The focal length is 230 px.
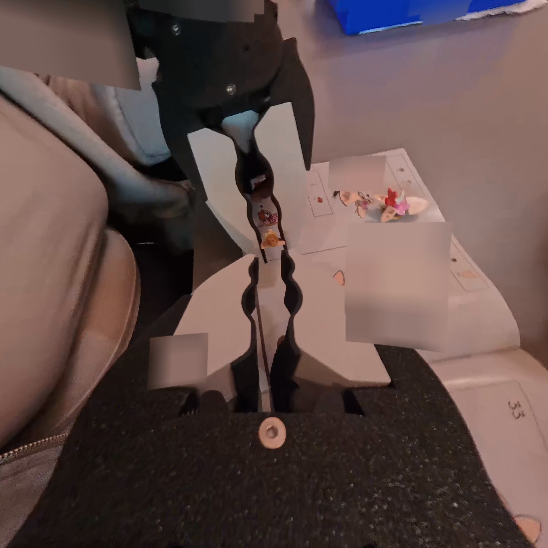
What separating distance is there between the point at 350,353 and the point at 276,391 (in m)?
0.101

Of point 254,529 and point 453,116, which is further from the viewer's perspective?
point 453,116

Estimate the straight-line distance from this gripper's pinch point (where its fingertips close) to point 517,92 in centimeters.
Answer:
35.3

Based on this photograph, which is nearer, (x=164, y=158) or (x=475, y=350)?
(x=475, y=350)

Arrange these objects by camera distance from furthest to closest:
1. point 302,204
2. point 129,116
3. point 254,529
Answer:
point 129,116 > point 302,204 > point 254,529

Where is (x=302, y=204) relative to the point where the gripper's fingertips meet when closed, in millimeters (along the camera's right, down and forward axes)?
(20, -35, 6)

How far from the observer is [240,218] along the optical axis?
148 millimetres

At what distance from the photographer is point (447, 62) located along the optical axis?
0.290m

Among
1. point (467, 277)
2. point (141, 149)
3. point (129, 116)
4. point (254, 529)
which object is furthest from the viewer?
point (141, 149)

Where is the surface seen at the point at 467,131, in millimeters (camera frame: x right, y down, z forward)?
(201, -149, 239)

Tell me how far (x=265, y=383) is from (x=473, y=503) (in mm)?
126

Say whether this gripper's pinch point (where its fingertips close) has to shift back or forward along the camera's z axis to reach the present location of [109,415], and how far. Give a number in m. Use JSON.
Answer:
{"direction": "back", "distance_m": 0.088}

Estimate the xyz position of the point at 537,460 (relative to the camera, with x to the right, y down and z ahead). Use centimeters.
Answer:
(14.7, 10.4, 12.8)

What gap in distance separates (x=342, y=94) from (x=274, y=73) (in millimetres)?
201

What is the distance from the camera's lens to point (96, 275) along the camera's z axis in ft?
0.658

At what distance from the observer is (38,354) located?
131mm

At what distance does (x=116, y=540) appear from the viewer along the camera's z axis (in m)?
0.037

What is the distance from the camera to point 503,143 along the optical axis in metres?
0.229

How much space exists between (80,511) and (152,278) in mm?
251

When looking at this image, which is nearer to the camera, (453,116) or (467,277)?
(467,277)

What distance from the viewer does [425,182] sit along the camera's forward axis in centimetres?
21.7

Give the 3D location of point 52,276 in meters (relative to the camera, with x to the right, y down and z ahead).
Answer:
(-0.141, 0.002, 0.146)

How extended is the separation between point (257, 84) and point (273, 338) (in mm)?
161

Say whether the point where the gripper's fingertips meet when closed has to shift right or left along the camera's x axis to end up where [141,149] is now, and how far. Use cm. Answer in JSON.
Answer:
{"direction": "left", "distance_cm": 13.8}

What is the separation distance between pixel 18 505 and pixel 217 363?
166 millimetres

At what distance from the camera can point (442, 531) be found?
38mm

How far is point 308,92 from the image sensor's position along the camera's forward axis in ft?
0.447
